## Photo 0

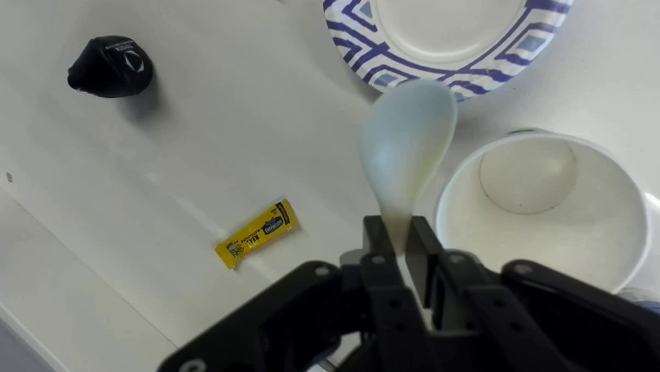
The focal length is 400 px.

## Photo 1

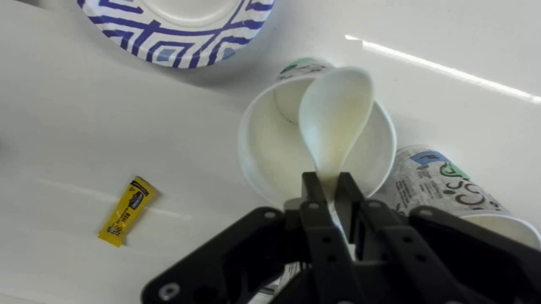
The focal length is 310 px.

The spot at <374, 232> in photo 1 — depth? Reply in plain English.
The spot at <374, 232> in photo 1 lies at roughly 108 millimeters from the camera.
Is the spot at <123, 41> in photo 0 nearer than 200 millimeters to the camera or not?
no
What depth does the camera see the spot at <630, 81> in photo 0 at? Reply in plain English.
The spot at <630, 81> in photo 0 sits 244 millimeters from the camera.
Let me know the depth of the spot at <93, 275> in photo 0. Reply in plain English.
The range from the camera to the spot at <93, 275> in photo 0 is 518 millimeters.
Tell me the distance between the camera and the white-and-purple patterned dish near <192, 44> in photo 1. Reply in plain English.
The distance between the camera and the white-and-purple patterned dish near <192, 44> in photo 1 comes out to 234 millimeters.
